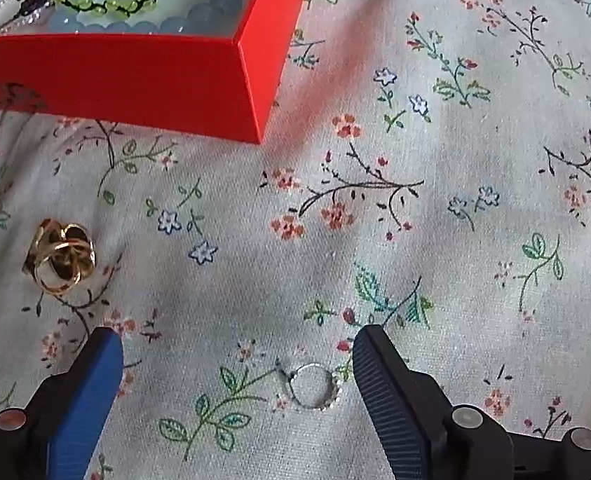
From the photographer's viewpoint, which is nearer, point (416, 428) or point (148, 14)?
point (416, 428)

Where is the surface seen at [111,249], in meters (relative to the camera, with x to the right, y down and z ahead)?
(-0.069, 0.004, 0.153)

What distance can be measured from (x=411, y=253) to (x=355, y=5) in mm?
126

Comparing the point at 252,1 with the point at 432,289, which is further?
the point at 432,289

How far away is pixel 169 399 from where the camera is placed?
13.2 centimetres

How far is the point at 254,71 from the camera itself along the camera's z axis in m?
0.13

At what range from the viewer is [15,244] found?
0.491 ft

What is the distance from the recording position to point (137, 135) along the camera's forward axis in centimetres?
16.4

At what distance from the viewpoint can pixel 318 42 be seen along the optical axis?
0.18 m

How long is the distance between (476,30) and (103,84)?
17.6 centimetres

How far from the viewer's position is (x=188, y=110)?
15.0 centimetres

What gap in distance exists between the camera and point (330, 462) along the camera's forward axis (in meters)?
0.13

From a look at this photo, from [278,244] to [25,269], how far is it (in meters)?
0.10

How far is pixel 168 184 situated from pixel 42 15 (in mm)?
89

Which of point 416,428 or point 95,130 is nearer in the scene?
point 416,428

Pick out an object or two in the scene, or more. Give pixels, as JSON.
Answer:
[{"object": "silver ring", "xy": [311, 385]}]

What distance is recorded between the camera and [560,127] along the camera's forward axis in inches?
6.69

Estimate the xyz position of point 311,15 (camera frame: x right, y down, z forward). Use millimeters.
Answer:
(10, -108, 190)
